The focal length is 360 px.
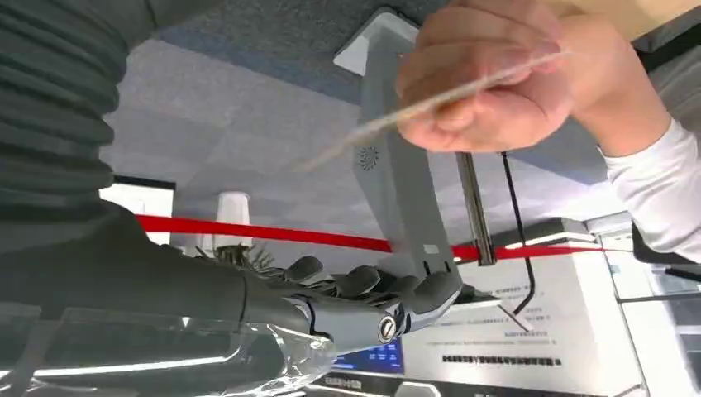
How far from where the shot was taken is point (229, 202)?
9.515ft
